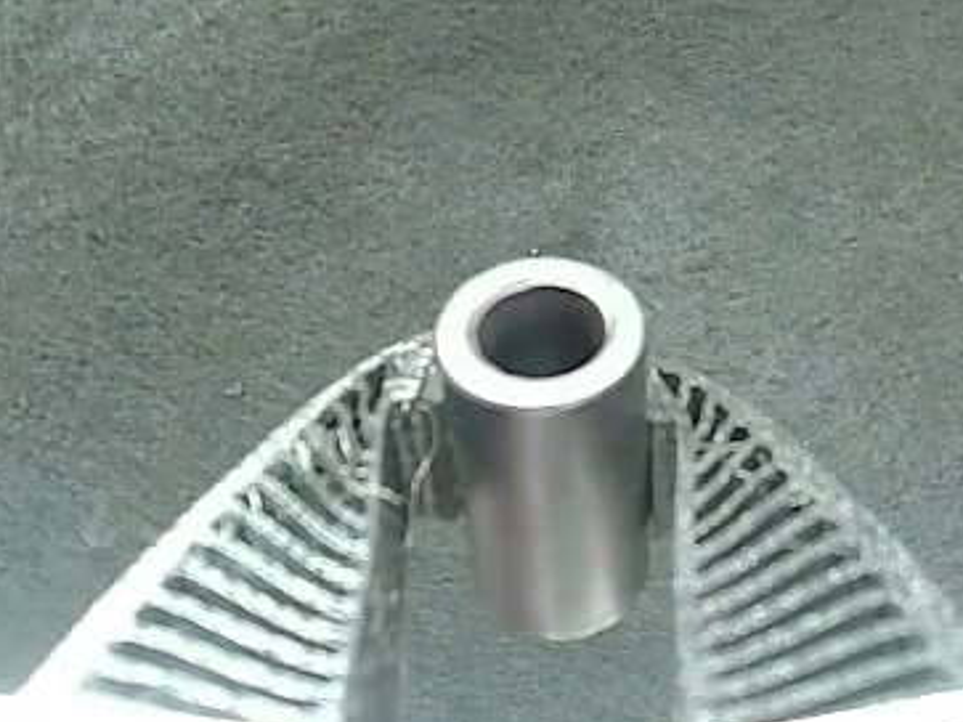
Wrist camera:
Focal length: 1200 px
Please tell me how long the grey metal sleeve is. 4.2 centimetres
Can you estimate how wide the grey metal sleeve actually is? 1.9 centimetres
